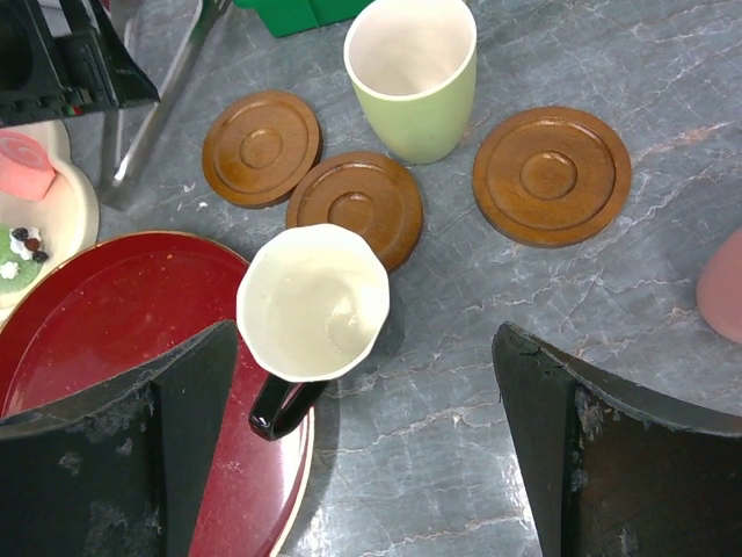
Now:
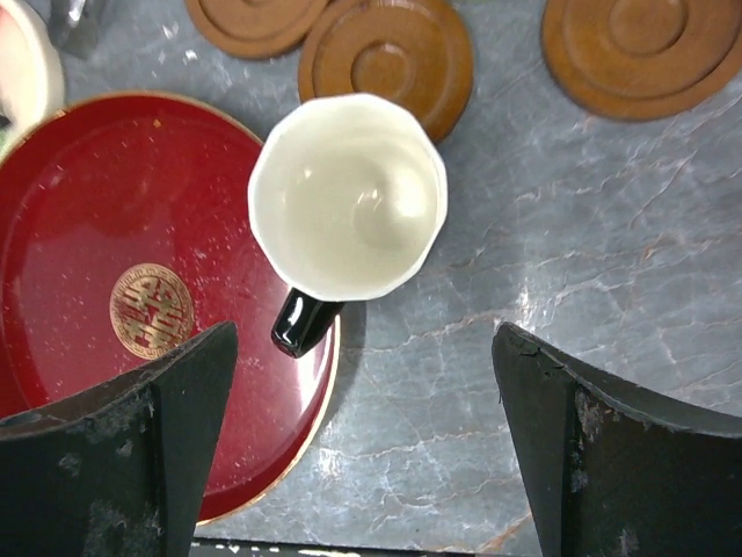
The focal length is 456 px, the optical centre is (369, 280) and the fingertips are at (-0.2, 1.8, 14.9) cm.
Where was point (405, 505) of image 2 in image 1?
out of view
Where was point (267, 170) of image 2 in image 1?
[253, 279]
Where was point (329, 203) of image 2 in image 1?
[305, 314]
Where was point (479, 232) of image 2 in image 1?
[435, 339]
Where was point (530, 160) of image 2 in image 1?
[473, 279]
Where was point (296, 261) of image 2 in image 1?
[273, 353]
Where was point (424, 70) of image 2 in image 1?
[385, 212]
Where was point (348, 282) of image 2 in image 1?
[317, 369]
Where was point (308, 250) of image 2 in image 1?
[285, 346]
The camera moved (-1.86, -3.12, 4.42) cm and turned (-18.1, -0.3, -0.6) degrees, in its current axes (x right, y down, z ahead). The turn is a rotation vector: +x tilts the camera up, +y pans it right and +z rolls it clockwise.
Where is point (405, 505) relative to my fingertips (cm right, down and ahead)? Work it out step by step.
Same point in image 1: out of view, so can't triangulate
Depth by eye: about 30.3 cm
Right of the camera = (x - centre x) * depth / focal length = (405 - 369) * 30.3 / 456 = 2.4 cm
Down from the camera = (y - centre y) * depth / focal length = (505 - 280) * 30.3 / 456 = 15.0 cm
Offset = (right, down, depth) - fingertips = (2.4, 15.0, 30.3) - (-0.2, 1.8, 14.9) = (2.6, 13.2, 15.4) cm
If I closed now, would that point be between the fingertips? no
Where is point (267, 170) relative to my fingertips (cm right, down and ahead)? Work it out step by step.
Same point in image 1: (253, 279)
Lens distortion: small
With the camera's turn undone = (253, 279) rotated by (18.1, 0.3, 0.6) degrees = (250, 129)
Shift in y = 129 - 170 = -41 px
Pixels from centre = 129 - 280 = -151 px
Depth = (focal length * move down - pixels from centre * move ahead) / shift = (456 * (-3.12) - (-151) * 4.42) / (-41) = (-1422.72 - (-667.42)) / (-41) = -755.3 / (-41) = 18.4 cm
Right of the camera = (x - centre x) * depth / focal length = (267 - 369) * 18.4 / 456 = -4.1 cm
Down from the camera = (y - centre y) * depth / focal length = (170 - 280) * 18.4 / 456 = -4.4 cm
Offset = (right, down, depth) - fingertips = (-4.1, -4.4, 18.4) - (-0.2, 1.8, 14.9) = (-3.9, -6.2, 3.5) cm
If I closed now, would that point be between the fingertips? no
